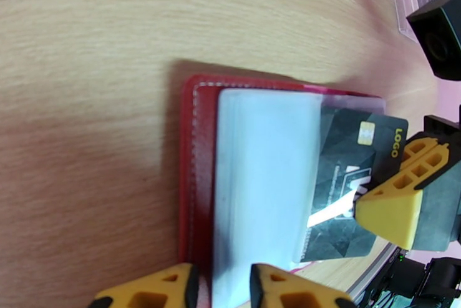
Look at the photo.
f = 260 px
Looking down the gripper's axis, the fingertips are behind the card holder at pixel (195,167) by 0.013 m.
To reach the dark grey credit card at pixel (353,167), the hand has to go right.
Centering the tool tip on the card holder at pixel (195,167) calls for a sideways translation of 0.010 m to the left.
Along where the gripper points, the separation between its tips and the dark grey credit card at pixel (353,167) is 0.042 m.
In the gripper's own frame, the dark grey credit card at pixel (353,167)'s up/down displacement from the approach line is 0.019 m up.
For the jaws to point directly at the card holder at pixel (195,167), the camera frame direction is up.
